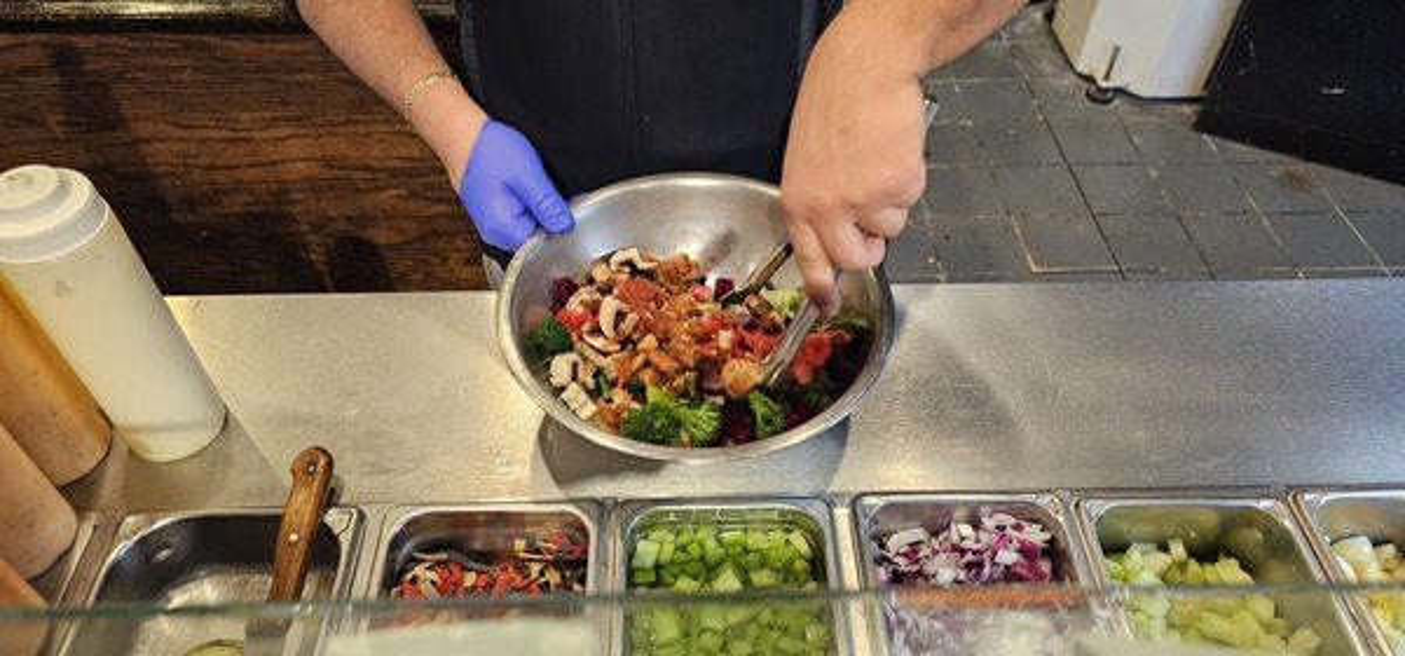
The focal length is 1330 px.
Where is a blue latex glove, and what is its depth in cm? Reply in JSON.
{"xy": [509, 190], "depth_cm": 103.2}
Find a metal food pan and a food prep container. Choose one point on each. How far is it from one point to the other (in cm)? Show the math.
Metal food pan: at (481, 535), depth ≈ 95.0 cm
Food prep container: at (698, 235), depth ≈ 107.7 cm
Gap across the image ≈ 27.1 cm
Depth gap = 107.7 - 95.0 = 12.7 cm
Distance = sqrt(gap across the image^2 + depth gap^2) = sqrt(27.1^2 + 12.7^2) = 29.9 cm
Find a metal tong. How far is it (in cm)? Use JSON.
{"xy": [806, 305], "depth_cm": 93.0}
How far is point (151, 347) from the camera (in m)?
0.897
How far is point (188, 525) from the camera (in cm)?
93.3
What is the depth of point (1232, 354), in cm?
105.8
